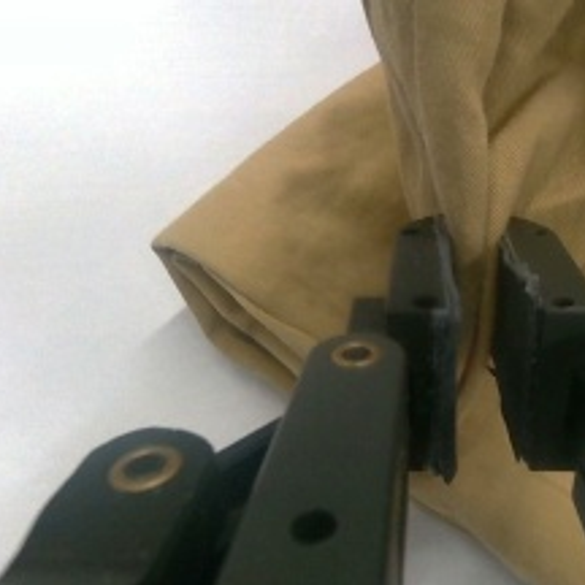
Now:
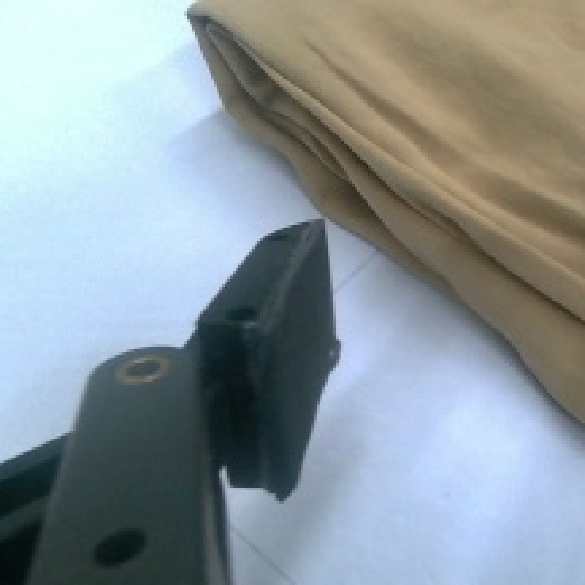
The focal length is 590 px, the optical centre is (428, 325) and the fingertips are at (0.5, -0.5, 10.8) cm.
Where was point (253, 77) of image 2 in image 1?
[229, 305]
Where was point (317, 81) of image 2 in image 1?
[293, 311]
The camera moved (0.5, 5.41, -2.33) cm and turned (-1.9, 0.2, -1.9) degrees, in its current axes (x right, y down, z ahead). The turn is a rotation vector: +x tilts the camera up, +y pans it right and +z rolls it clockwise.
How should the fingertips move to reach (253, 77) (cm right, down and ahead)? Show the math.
Same point in image 1: (229, 305)
Lens distortion: small
Corrected for the turn = (229, 305) rotated by (1.9, -0.2, 1.9) degrees = (227, 279)
Parallax in y = 279 − 77 = 202 px
Pixels from centre = 279 − 325 = -46 px
Depth = (focal length × move down − pixels from centre × move ahead) ÷ parallax = (590 × 5.41 − (-46) × (-2.33)) ÷ 202 = (3191.9 − 107.18) ÷ 202 = 3084.72 ÷ 202 = 15.3 cm
Right of the camera = (x − centre x) × depth ÷ focal length = (253 − 428) × 15.3 ÷ 590 = -4.5 cm
Down from the camera = (y − centre y) × depth ÷ focal length = (77 − 325) × 15.3 ÷ 590 = -6.4 cm
From the fingertips = (right, down, depth) − fingertips = (-4.5, -6.4, 15.3) − (0.5, -0.5, 10.8) = (-5.0, -5.9, 4.5) cm
Between the fingers? no
